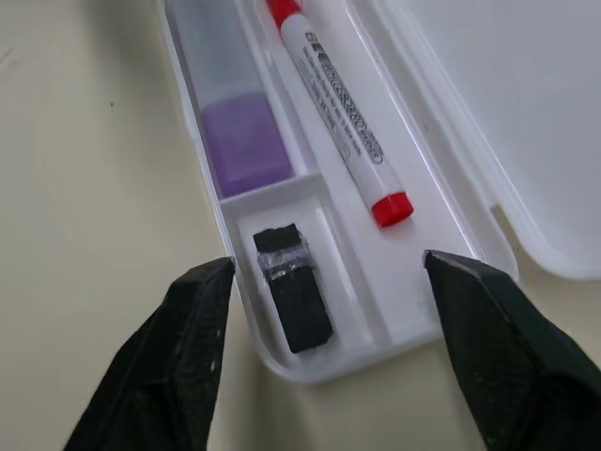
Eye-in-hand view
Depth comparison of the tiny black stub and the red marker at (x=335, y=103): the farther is the red marker.
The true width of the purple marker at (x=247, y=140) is 2.7 centimetres.
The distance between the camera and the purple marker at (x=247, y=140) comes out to 14.0 centimetres.
